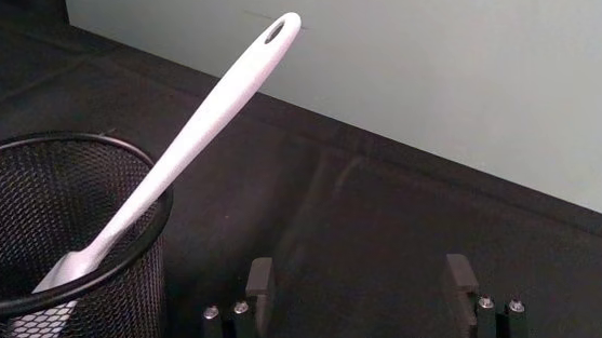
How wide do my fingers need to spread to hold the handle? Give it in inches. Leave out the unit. 0.4
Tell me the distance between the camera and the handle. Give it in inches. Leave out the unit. 6.2
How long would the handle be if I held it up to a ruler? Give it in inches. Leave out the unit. 5.0
